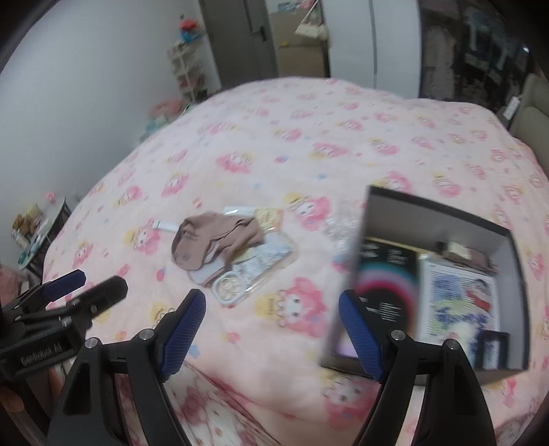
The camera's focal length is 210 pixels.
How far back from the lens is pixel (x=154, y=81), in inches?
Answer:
I'd estimate 60 in.
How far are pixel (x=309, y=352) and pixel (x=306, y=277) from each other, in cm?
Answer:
Around 11 cm.
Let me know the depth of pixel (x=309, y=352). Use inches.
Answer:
Depth: 10 in.
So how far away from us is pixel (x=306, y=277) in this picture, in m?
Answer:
Pixel (x=306, y=277) sits about 0.31 m away.
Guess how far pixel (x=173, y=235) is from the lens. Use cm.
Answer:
About 40 cm.
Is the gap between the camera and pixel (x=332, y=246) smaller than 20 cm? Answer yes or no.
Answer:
no
